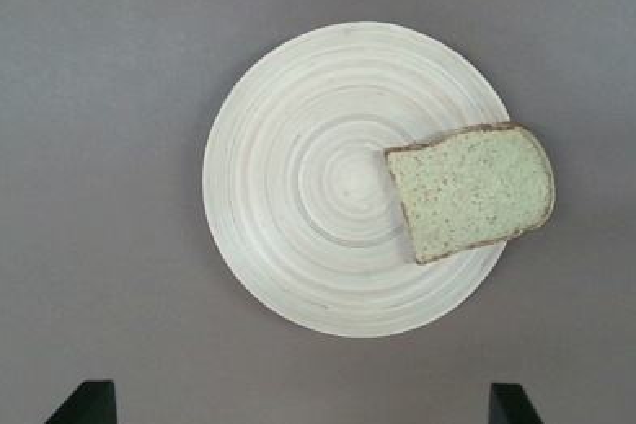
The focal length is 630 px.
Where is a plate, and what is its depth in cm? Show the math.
Location: (299, 191)
Edge pixels: (348, 334), (360, 23)
Apparent span = √((360 − 348)² + (334 − 23)²) = 311 px
Actual span ≈ 30.4 cm
Distance = focal length × actual span ÷ apparent span = 630 × 30.4 ÷ 311 = 61.6 cm
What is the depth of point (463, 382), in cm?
67.7
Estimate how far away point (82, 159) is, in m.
0.636
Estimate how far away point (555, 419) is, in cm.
68.2
